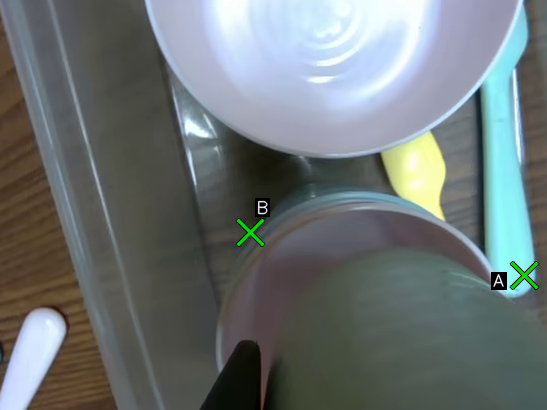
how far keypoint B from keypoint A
about 136 millimetres
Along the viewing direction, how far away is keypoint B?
about 213 millimetres
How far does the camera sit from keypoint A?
about 202 millimetres
